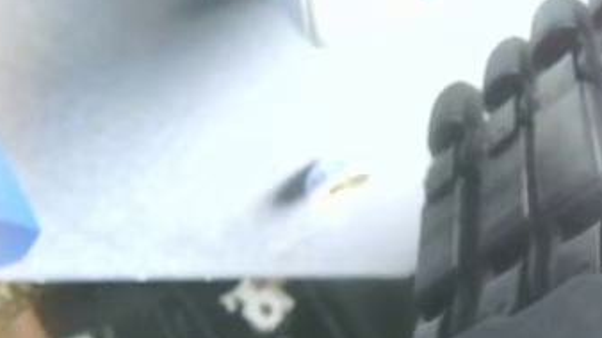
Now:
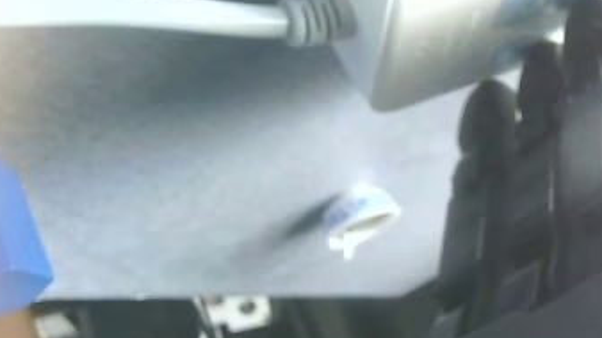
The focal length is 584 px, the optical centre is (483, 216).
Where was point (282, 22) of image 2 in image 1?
out of view
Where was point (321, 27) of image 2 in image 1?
out of view
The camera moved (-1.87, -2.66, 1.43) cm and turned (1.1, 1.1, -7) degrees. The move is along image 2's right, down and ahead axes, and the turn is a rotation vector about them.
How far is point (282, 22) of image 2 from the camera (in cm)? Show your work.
Same point in image 1: out of view, so can't triangulate
Depth ≈ 14.0 cm
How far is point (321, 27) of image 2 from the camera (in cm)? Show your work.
Same point in image 1: out of view, so can't triangulate
Depth ≈ 14.5 cm
